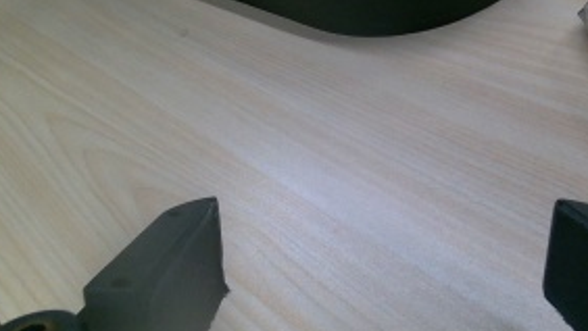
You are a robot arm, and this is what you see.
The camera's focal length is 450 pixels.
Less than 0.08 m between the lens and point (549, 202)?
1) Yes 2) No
2) No
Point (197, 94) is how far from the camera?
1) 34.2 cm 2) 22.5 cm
2) 22.5 cm
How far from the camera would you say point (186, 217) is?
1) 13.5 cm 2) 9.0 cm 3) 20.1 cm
2) 9.0 cm
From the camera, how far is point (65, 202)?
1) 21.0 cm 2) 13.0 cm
1) 21.0 cm
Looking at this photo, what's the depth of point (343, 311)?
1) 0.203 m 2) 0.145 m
2) 0.145 m
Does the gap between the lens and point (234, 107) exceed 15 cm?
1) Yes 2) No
1) Yes
